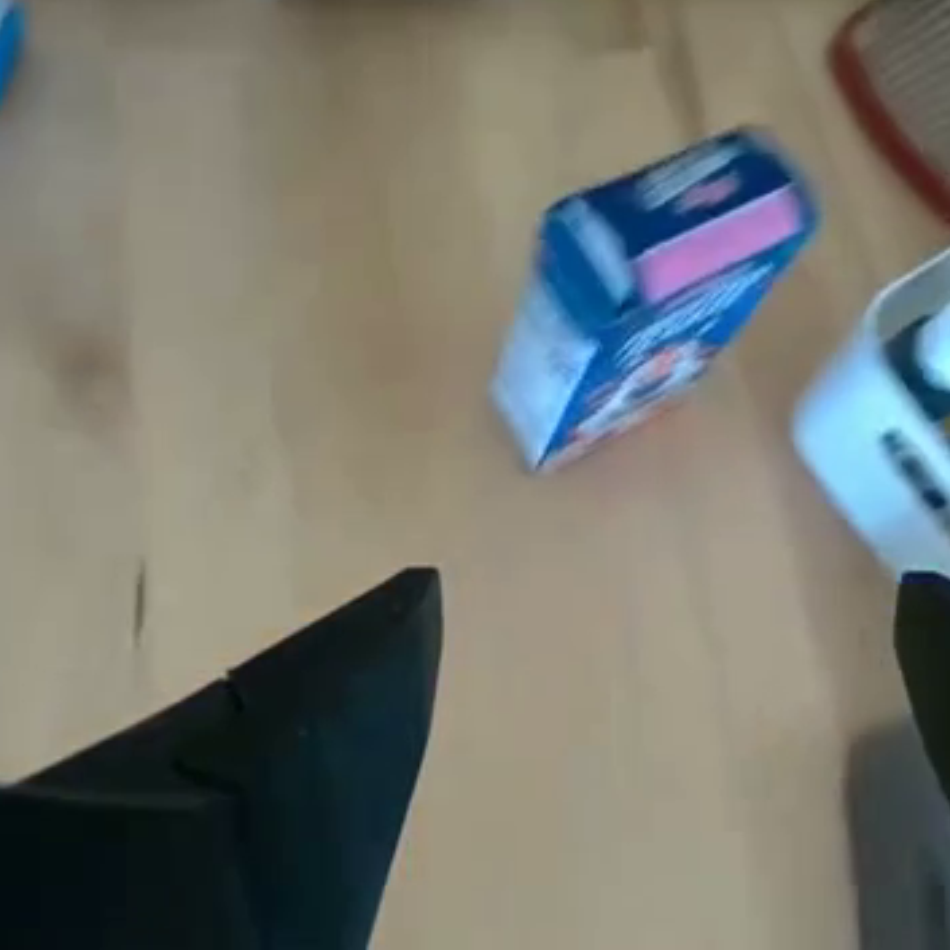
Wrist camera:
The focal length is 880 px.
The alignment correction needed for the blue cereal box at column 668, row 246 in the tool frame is 0.8 cm right and 2.7 cm up.
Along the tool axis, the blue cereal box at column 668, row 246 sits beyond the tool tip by 14.1 cm.
